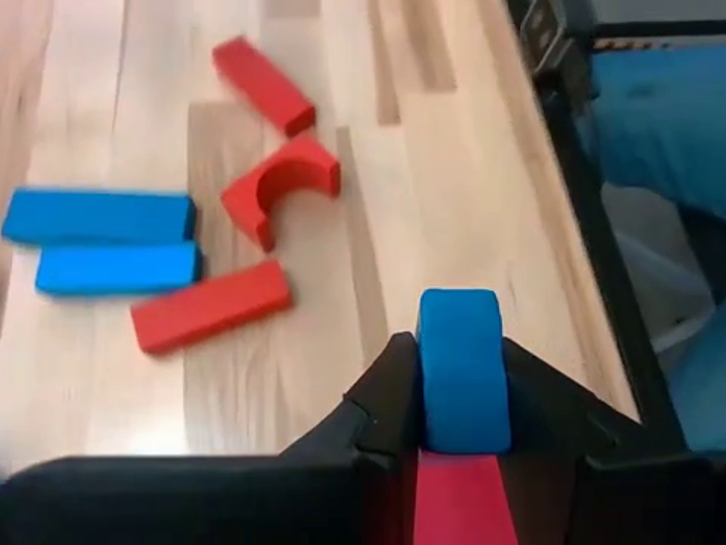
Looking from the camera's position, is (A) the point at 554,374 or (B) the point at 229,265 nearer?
(A) the point at 554,374

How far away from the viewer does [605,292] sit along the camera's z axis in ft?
0.92

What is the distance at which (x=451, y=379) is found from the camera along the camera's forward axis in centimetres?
8.4

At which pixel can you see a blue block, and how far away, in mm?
(462,368), 85 mm

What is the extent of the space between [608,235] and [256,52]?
25.2cm

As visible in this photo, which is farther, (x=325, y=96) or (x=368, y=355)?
(x=325, y=96)

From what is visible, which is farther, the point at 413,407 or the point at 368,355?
the point at 368,355

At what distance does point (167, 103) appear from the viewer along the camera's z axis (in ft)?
1.04

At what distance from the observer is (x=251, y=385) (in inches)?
9.85

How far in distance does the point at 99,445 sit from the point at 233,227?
12.6cm

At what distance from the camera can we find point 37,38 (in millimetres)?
328

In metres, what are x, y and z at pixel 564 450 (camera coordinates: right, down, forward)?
(0.025, 0.022, 0.058)

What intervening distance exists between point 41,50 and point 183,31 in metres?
0.09

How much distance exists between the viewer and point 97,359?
25.1 centimetres

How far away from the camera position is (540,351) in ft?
0.87

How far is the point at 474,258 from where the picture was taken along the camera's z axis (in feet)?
0.94

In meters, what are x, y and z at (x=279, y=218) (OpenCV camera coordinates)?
(-0.048, -0.031, 0.289)

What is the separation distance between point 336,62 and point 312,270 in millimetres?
156
